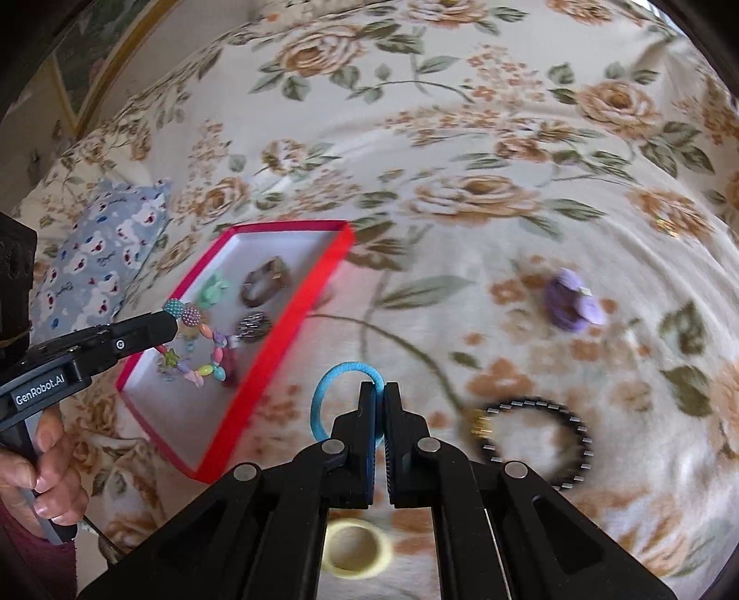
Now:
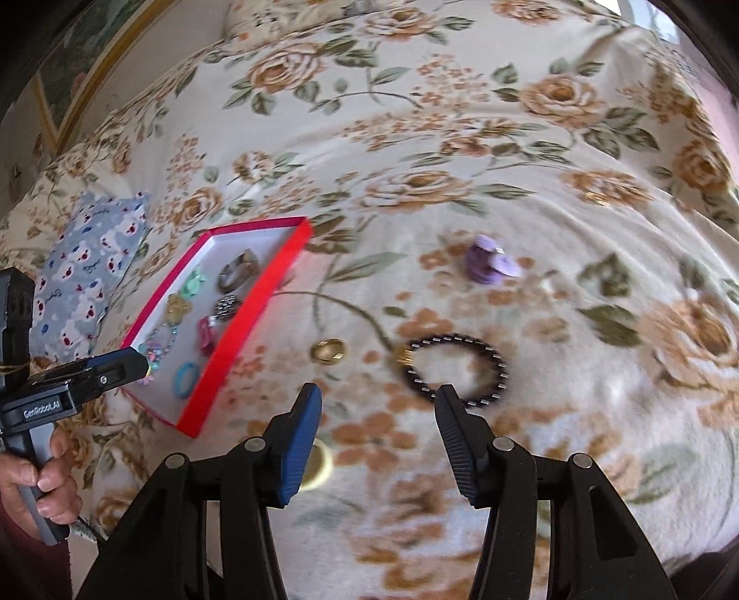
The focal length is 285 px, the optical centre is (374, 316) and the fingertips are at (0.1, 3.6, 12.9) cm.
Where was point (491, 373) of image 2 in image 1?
[574, 449]
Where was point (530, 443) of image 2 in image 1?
[605, 530]
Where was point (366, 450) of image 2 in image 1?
[431, 539]
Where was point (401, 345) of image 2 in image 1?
[474, 409]
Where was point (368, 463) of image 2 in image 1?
[432, 553]
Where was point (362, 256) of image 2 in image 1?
[419, 278]
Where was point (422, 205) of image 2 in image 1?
[486, 217]
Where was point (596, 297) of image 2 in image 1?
[676, 354]
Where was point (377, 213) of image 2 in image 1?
[433, 223]
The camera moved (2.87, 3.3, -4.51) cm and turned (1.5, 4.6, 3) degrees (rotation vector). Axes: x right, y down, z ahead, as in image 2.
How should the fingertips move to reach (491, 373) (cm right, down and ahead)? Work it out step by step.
In image 1: (574, 449)
Lens distortion: too large to triangulate
Estimated depth ≈ 16.2 cm
Right of the camera ≈ 7.2 cm
Down from the camera ≈ 3.5 cm
Offset = (right, down, depth) - fingertips = (7.2, 3.5, 16.2) - (0.1, 3.6, 12.9) = (7.1, -0.1, 3.3) cm
Would closing now pinch that exact spot? no
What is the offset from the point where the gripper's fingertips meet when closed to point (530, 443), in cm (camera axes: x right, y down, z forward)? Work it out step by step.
In image 1: (605, 530)
Lens distortion: too large to triangulate
Estimated depth ≈ 12.2 cm
Right of the camera ≈ 8.2 cm
Down from the camera ≈ 6.7 cm
Offset = (right, down, depth) - fingertips = (8.2, 6.7, 12.2) - (0.1, 3.6, 12.9) = (8.1, 3.1, -0.7) cm
Would closing now pinch that exact spot? no
